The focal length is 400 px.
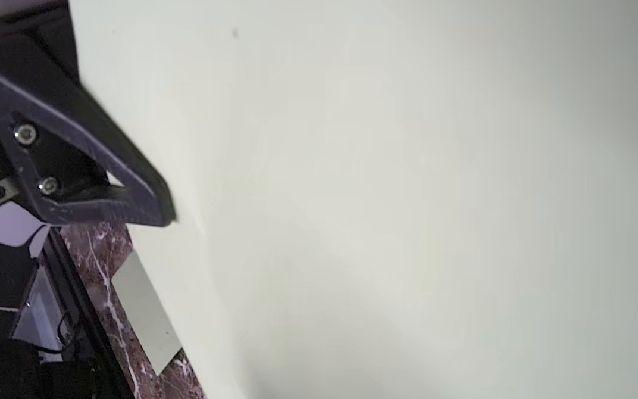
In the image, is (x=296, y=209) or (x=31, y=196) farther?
(x=31, y=196)

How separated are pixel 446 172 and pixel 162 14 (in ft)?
0.180

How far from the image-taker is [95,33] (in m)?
0.104

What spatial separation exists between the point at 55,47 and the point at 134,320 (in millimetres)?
375

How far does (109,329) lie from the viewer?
46.1 cm

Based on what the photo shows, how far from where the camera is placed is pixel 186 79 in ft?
0.226

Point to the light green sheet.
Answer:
(421, 180)

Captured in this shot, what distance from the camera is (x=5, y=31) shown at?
0.113 metres

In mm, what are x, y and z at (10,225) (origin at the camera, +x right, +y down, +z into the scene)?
(-516, 39, 585)

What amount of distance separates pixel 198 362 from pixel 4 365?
0.396 metres

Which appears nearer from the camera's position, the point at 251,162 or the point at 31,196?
the point at 251,162

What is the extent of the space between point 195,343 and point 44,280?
0.643 meters

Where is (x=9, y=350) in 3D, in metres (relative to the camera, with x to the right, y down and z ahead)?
(-0.342, 0.155, 0.376)

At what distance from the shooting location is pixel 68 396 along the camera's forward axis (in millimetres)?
402

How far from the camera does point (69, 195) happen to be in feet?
0.418

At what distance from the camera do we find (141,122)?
99mm

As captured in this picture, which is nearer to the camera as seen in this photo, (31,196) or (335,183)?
(335,183)

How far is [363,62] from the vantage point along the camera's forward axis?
44 mm
